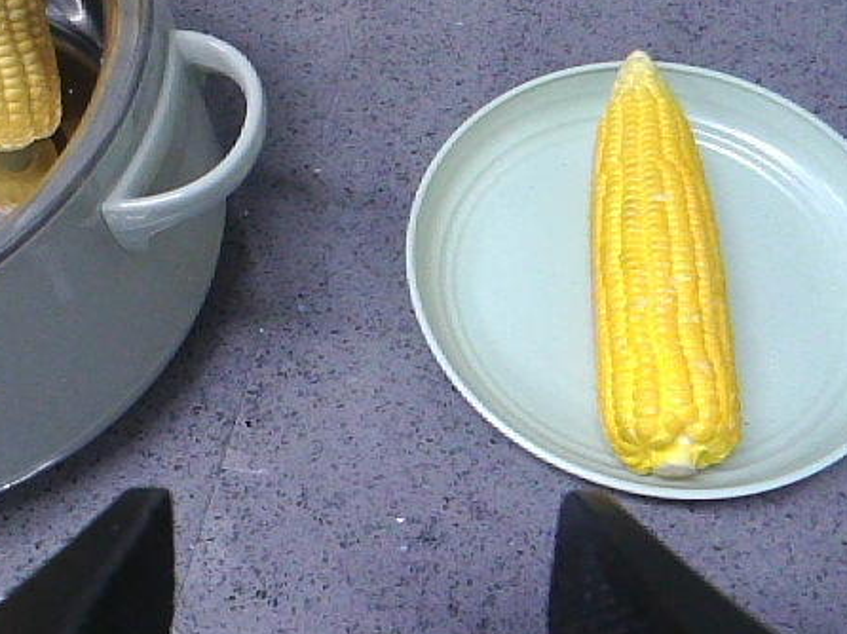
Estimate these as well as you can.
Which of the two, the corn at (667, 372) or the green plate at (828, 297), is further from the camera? The more distant is the green plate.
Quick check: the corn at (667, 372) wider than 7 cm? No
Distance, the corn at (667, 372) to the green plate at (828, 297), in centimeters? approx 9.9 cm
